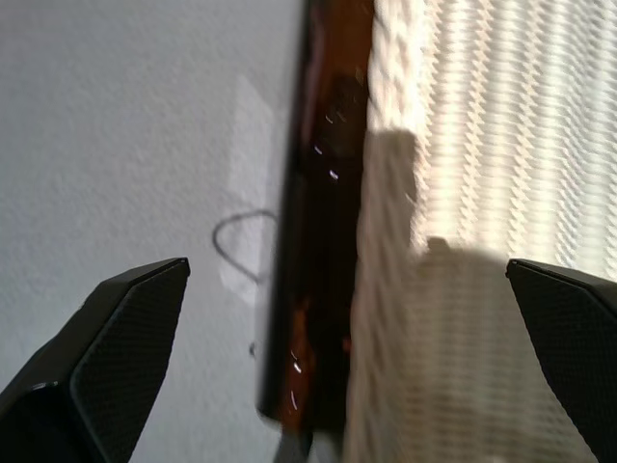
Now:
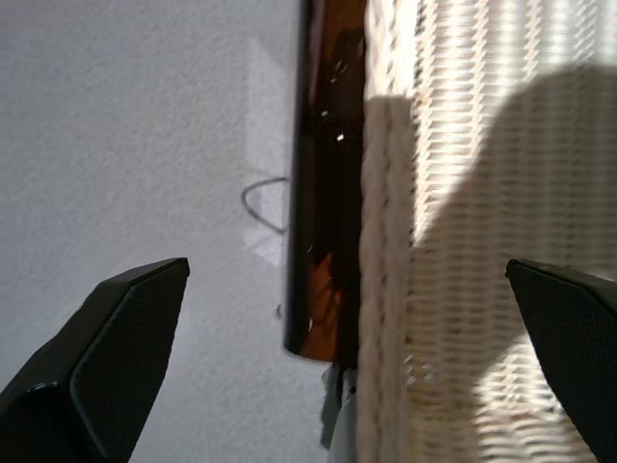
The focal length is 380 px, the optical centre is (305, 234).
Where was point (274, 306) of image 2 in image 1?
[246, 345]
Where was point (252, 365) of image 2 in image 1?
[218, 409]
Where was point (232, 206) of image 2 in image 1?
[209, 240]
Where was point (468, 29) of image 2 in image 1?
[465, 93]
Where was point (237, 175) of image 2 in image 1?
[217, 208]
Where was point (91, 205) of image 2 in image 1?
[58, 229]
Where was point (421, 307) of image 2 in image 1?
[409, 377]
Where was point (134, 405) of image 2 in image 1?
on the gripper
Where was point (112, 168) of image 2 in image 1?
[85, 192]
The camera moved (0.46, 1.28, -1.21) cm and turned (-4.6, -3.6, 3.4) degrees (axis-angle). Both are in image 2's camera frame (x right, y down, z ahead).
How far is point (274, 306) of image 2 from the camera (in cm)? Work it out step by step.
Match in image 1: (246, 345)
Lens distortion: small
Corrected for the turn = (246, 345) rotated by (4.6, 3.6, -3.4) degrees = (277, 314)
Shift in y = 314 - 306 = 8 px, too small to triangulate
Estimated depth ≈ 56.3 cm
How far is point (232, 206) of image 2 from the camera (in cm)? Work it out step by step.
Match in image 1: (209, 240)
Lens distortion: small
Corrected for the turn = (209, 240) rotated by (4.6, 3.6, -3.4) degrees = (234, 215)
Shift in y = 215 - 206 = 9 px, too small to triangulate
Estimated depth ≈ 55.8 cm
